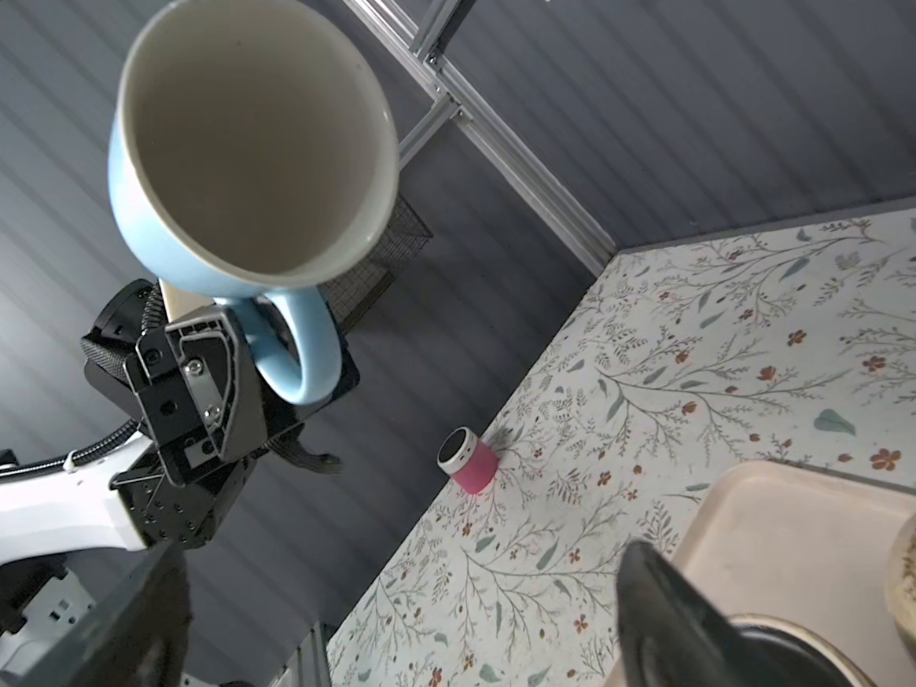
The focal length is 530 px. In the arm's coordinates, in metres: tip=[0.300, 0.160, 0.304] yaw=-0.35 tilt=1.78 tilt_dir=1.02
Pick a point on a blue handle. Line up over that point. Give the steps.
Blue handle: at (302, 381)
Going straight down, the gripper lands: below the image
Offset right in the image ~ -0.024 m
Offset up in the image ~ 0.080 m
Image right, in the arm's axes = (cos(yaw), sin(yaw)) = (cos(-0.35), sin(-0.35)) = (0.939, -0.343)
Image up, in the arm's axes = (-sin(yaw), cos(yaw)) = (0.343, 0.939)
Move = offset right * image right + offset up * image up = -0.024 * (0.939, -0.343) + 0.080 * (0.343, 0.939) = (0.005, 0.083) m
New position = tip + move = (0.300, 0.160) + (0.005, 0.083) = (0.305, 0.243) m
Length of the move = sqrt(0.005**2 + 0.083**2) = 0.083 m
Lined up to begin with (within 0.02 m)? 0.083 >= 0.02, so no
